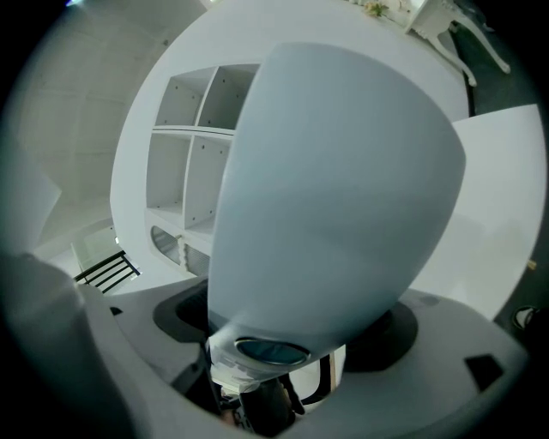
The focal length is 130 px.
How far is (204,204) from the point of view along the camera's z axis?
59.7 cm

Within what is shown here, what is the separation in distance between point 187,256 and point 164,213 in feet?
0.862

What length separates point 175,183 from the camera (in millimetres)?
687

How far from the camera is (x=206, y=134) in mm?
375

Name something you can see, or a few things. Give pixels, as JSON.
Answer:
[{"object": "box file", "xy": [334, 198]}]

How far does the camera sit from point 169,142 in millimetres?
534

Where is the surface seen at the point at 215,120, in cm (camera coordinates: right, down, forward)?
(-25.3, -39.8, 44.1)

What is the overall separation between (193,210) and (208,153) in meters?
0.262

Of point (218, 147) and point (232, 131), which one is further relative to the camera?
point (218, 147)

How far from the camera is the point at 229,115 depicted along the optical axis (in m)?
0.500

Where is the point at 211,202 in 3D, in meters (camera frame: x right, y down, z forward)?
(-0.346, -0.070, 0.648)

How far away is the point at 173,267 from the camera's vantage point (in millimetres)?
596

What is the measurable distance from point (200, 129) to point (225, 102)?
0.199m

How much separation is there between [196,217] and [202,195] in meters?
0.107

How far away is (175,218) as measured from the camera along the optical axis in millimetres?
562

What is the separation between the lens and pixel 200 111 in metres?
0.354
